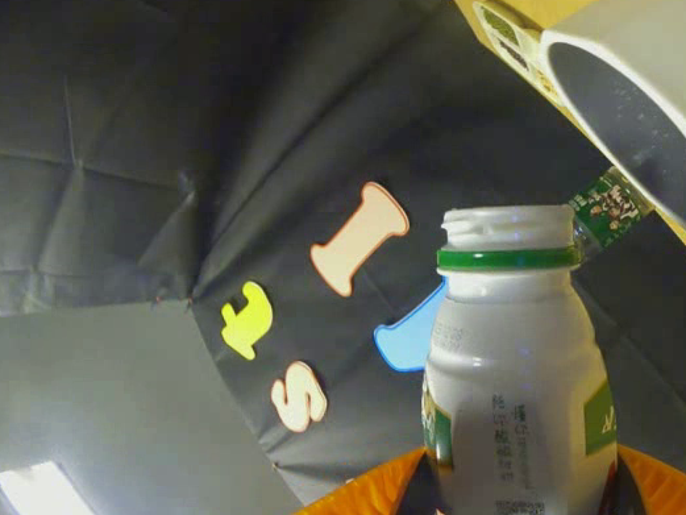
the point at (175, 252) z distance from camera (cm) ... 130
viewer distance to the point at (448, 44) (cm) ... 84
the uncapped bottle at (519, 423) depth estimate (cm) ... 9
